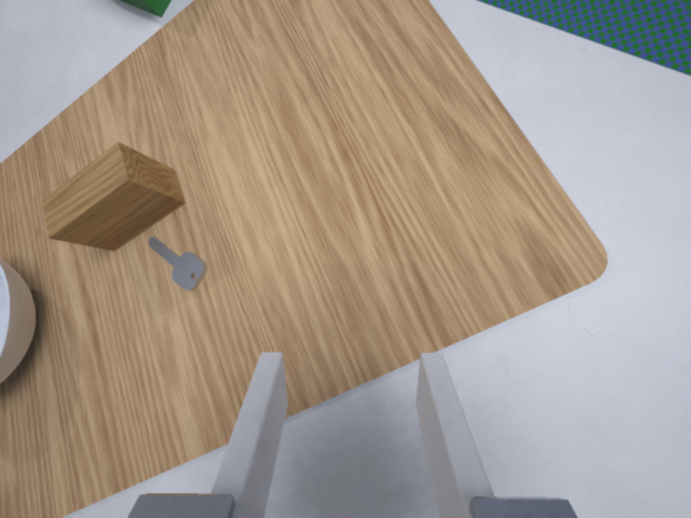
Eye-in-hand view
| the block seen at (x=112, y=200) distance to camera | 19.5 centimeters |
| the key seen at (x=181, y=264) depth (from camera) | 21.2 centimeters |
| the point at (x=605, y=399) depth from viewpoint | 13.6 centimeters |
